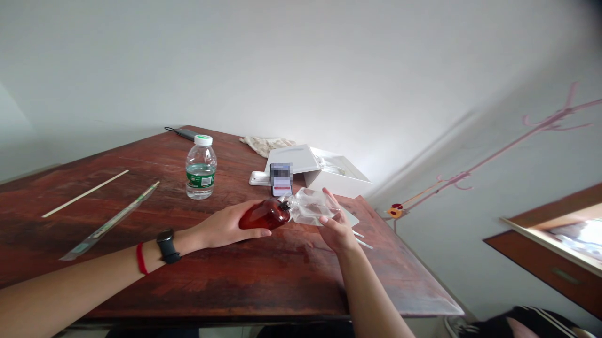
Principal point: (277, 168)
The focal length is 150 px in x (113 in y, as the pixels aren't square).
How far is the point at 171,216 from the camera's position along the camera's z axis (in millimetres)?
326

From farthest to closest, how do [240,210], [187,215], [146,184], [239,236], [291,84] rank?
1. [291,84]
2. [146,184]
3. [187,215]
4. [240,210]
5. [239,236]

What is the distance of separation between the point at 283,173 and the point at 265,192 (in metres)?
0.10

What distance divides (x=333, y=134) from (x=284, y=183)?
0.79 metres

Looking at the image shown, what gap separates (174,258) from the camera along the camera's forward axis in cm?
22.0

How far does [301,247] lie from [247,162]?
0.46 m

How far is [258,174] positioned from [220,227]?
0.26 meters

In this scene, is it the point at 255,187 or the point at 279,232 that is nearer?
the point at 279,232

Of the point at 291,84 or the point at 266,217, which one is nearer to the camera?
the point at 266,217

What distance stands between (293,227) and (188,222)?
25.3cm

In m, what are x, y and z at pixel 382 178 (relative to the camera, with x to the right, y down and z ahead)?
(0.903, 0.116, 1.264)

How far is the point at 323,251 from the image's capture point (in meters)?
0.35

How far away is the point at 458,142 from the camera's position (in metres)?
0.97

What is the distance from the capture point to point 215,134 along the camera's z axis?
862 millimetres

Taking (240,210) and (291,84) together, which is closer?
(240,210)

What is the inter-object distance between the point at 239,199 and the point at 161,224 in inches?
7.27

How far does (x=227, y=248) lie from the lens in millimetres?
298

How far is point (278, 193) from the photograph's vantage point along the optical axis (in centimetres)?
46.7

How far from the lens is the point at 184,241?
9.28 inches

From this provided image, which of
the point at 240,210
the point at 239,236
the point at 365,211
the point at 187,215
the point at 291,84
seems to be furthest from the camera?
the point at 291,84

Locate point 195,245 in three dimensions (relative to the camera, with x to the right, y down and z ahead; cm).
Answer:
(-13.3, 16.6, 23.7)

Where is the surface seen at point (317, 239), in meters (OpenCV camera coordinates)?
(0.100, 0.240, 0.372)

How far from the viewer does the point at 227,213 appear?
280mm
